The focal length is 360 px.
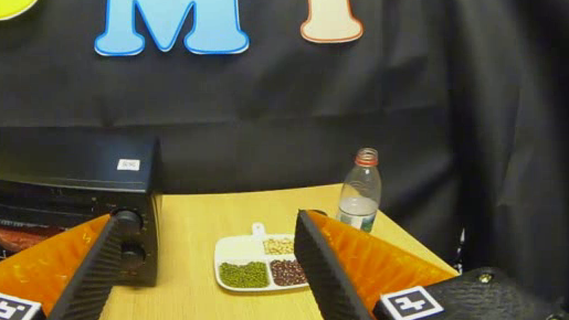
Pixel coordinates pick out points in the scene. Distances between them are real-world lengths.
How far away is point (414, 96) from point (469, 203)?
14.72 inches

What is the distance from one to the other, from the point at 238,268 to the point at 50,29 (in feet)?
2.157

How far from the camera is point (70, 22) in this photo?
59.8 centimetres

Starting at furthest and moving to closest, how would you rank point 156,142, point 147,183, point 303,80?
point 303,80
point 156,142
point 147,183

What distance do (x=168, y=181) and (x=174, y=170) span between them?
3.3 centimetres

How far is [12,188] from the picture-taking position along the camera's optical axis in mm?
339

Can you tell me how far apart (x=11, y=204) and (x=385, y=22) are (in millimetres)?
890

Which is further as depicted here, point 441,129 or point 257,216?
point 441,129

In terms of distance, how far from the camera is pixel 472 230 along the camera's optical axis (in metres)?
0.868

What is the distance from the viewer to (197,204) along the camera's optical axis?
70.8 centimetres

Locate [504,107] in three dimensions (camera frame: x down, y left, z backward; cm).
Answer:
(-9.8, -55.0, -75.2)

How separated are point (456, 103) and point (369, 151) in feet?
1.811

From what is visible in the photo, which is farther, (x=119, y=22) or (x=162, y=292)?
(x=119, y=22)

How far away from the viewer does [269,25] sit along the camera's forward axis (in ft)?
2.391

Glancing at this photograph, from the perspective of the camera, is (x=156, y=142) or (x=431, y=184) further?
(x=431, y=184)

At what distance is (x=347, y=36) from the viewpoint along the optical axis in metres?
0.791

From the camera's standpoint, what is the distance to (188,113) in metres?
0.736

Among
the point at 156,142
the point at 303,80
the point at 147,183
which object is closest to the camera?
the point at 147,183

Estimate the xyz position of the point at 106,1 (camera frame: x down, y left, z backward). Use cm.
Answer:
(-36.9, 36.9, -60.7)

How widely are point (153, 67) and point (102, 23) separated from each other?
15.8cm

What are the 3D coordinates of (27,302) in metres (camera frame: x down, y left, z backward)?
(0.050, 0.062, -0.070)

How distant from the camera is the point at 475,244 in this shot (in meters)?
0.846

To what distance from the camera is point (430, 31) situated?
0.851 meters
